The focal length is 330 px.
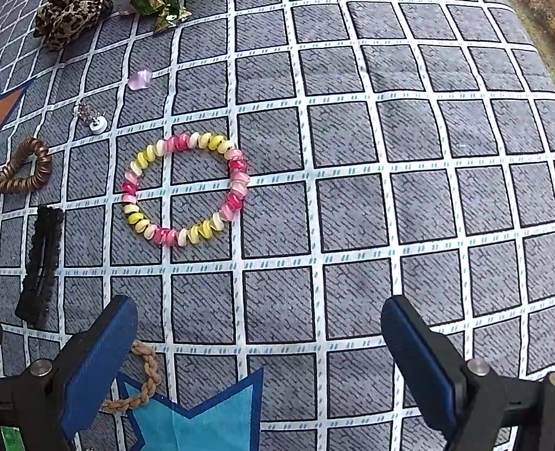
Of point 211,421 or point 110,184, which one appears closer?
point 211,421

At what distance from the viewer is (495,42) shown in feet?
0.557

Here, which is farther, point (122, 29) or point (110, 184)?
point (122, 29)

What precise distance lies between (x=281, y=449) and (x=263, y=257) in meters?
0.106

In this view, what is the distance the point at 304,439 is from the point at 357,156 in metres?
0.152

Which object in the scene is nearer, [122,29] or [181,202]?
[181,202]

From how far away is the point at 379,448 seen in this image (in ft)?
0.455

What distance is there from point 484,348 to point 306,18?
0.231 m

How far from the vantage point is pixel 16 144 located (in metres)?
0.199

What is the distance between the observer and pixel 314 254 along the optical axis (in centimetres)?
16.2

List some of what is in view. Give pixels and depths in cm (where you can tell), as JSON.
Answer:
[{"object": "braided band", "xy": [144, 380]}, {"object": "pink-yellow coil", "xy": [187, 191], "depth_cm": 17.5}]

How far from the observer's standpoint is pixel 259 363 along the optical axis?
15.6 cm

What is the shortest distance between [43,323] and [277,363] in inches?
6.16

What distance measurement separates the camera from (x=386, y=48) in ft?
0.583

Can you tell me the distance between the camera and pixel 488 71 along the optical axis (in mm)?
167

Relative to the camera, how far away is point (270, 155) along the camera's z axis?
173mm

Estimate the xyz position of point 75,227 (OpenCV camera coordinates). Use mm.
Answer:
(-128, 3, 180)

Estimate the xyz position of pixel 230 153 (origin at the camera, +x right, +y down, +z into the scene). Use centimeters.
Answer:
(-2.5, -3.8, 16.9)
